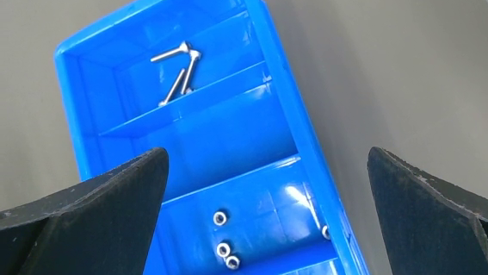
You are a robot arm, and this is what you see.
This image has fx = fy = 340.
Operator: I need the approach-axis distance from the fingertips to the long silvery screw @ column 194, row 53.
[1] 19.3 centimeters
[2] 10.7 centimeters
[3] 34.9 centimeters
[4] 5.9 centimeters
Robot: 1
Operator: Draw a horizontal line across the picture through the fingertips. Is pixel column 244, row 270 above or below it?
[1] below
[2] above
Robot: 1
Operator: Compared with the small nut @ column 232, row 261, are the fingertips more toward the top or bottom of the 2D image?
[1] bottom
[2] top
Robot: 2
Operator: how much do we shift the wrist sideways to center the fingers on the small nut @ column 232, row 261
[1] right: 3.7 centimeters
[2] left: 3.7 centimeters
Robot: 2
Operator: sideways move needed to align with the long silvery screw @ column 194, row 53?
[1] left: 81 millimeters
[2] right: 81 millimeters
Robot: 1
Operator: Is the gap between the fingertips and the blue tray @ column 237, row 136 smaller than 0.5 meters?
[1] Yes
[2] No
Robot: 1
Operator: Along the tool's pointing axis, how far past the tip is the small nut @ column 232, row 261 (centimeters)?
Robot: 1.6 centimeters
